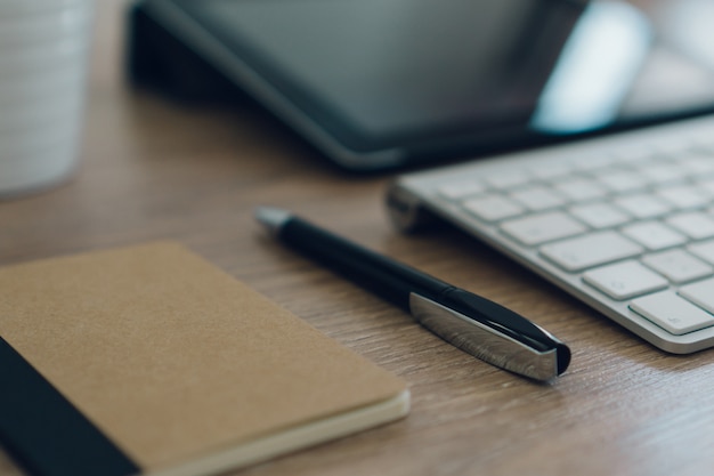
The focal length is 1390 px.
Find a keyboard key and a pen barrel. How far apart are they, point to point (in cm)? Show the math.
Keyboard key: pixel (590, 250), depth ≈ 39.4 cm
Pen barrel: pixel (360, 265), depth ≈ 39.2 cm
Difference in the image plane ≈ 6.5 cm
Depth difference = 39.4 − 39.2 = 0.2 cm
Straight-line distance = √(difference in the image plane² + depth difference²) = √(6.5² + 0.2²) = 6.5 cm
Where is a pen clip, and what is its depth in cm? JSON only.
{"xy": [489, 341], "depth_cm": 35.3}
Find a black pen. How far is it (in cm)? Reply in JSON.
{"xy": [429, 300], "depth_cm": 36.7}
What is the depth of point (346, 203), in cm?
46.3
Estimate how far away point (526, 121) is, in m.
0.505
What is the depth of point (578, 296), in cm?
37.9
